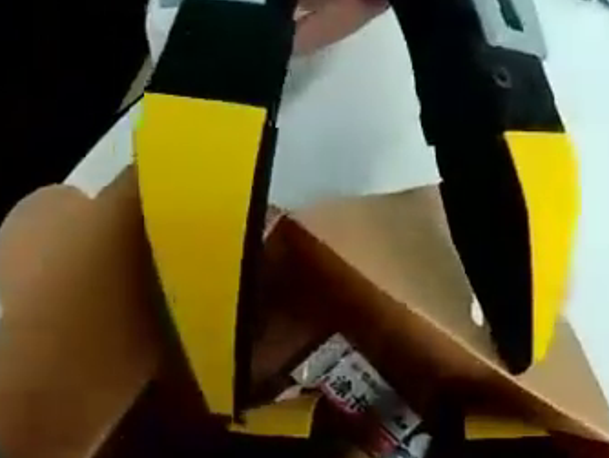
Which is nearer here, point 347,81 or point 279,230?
point 279,230

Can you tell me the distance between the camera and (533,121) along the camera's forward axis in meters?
0.07

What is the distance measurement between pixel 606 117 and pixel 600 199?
0.245 ft

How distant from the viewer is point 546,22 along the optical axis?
22.9cm

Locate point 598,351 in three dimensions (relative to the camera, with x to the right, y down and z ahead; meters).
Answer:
(0.137, 0.062, 0.138)

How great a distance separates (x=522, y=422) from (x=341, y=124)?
15.1 centimetres

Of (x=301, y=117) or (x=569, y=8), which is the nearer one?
(x=301, y=117)

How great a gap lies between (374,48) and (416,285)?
0.575 feet

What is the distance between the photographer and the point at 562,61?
211mm

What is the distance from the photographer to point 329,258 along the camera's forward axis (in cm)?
7.8

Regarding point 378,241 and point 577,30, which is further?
point 577,30

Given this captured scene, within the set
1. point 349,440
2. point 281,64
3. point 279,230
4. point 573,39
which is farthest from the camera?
point 573,39

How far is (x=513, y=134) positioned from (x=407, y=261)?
0.04 meters

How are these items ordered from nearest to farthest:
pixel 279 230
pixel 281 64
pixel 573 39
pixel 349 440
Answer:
pixel 281 64 < pixel 279 230 < pixel 349 440 < pixel 573 39

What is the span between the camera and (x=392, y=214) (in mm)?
90

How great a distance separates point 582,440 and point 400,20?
12.1cm

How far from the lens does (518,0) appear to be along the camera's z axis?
75 mm

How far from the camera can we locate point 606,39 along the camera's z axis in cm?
23.1

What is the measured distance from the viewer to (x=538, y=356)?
0.06 m

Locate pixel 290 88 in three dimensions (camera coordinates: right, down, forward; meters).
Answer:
(-0.009, -0.073, 0.191)

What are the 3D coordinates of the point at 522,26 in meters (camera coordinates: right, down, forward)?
(0.051, -0.050, 0.073)

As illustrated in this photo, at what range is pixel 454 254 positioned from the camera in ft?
0.28

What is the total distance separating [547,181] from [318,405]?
3.33 inches
